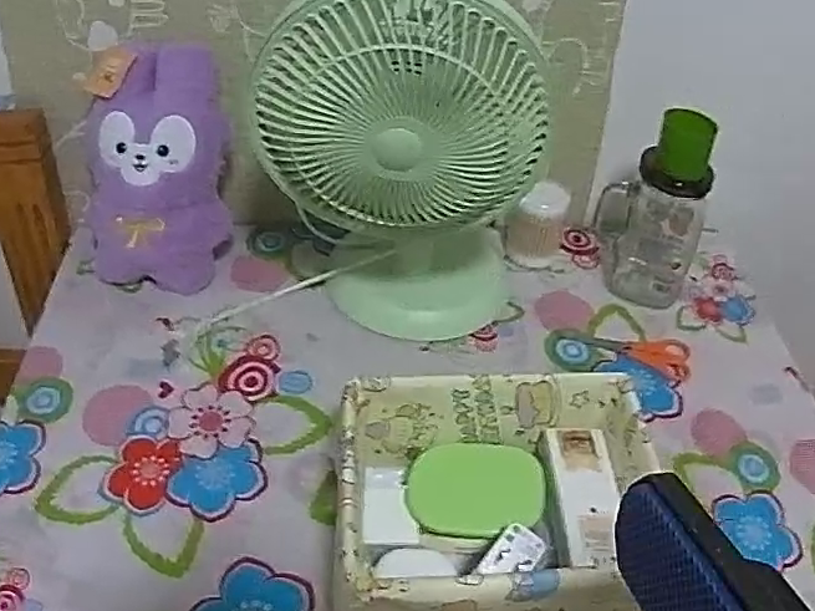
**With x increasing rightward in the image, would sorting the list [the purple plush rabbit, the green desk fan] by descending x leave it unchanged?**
no

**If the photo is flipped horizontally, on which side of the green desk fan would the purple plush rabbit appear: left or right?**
right

